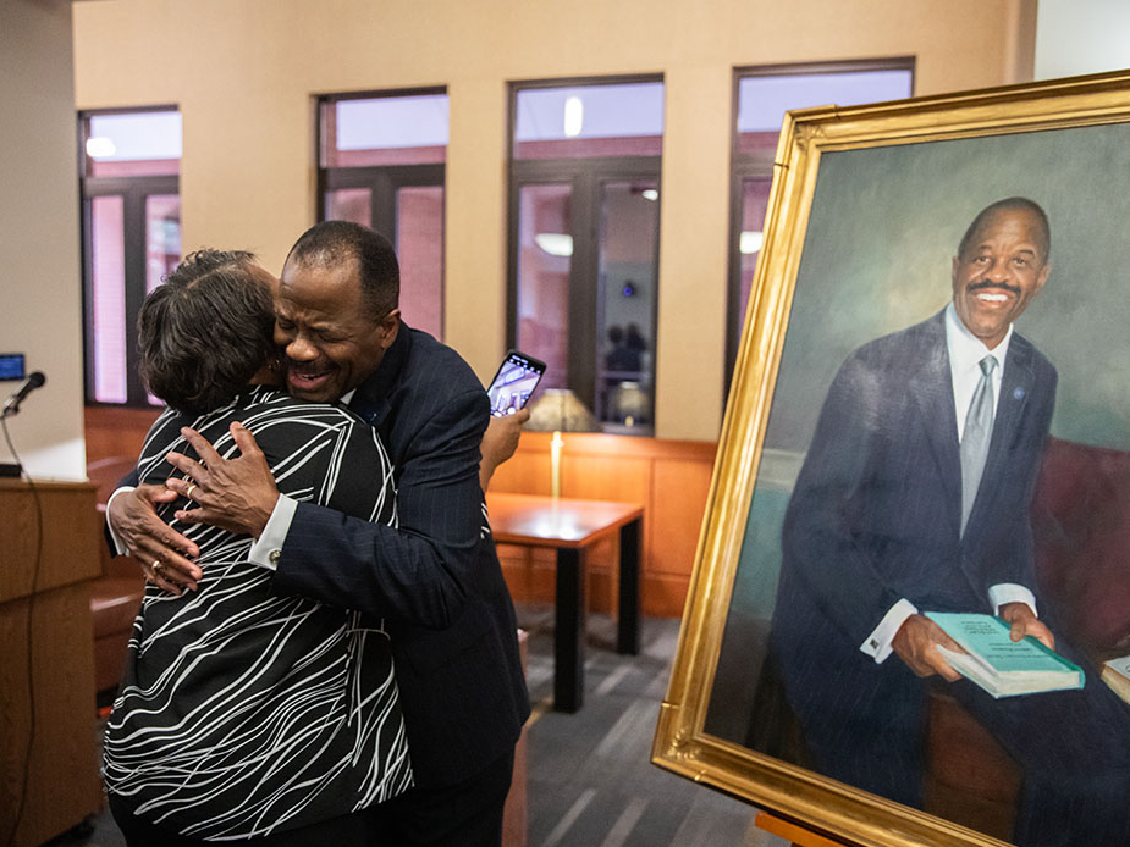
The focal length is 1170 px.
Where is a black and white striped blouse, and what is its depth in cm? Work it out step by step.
Location: (258, 653)
Opposite edges: (230, 840), (293, 400)
Apparent size = √((293 − 230)² + (840 − 400)²) = 444 px
Real size ≈ 62.2 cm
Distance from the camera = focal length × real size ÷ apparent size = 1170 × 62.2 ÷ 444 = 163.9 cm
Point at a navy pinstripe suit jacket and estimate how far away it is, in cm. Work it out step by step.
Location: (426, 563)
Opposite edges: (403, 326), (458, 780)
Apparent size = √((458 − 403)² + (780 − 326)²) = 457 px
Real size ≈ 68.9 cm
Distance from the camera = focal length × real size ÷ apparent size = 1170 × 68.9 ÷ 457 = 176.4 cm
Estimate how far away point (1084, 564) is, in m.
1.805
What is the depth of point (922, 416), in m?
2.009
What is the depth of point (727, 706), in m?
2.108
